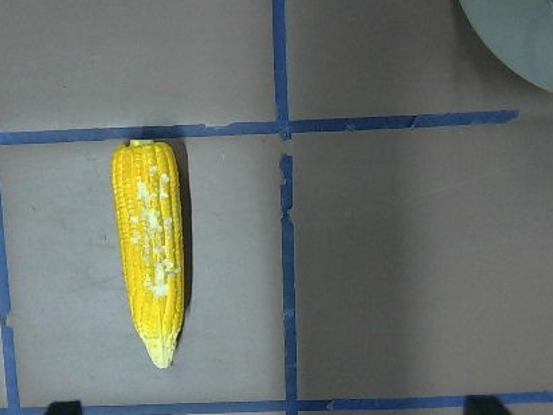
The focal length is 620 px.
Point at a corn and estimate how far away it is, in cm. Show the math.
Location: (145, 187)
Edge pixels: (141, 142), (163, 366)
Size in the image = sqrt((163 - 141)^2 + (366 - 142)^2) = 225 px
Physical size: about 18.0 cm
Distance from the camera = focal length * physical size / size in the image = 620 * 18.0 / 225 = 49.6 cm
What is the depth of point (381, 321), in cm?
51.6
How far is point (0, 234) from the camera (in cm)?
51.3
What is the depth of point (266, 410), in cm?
53.0
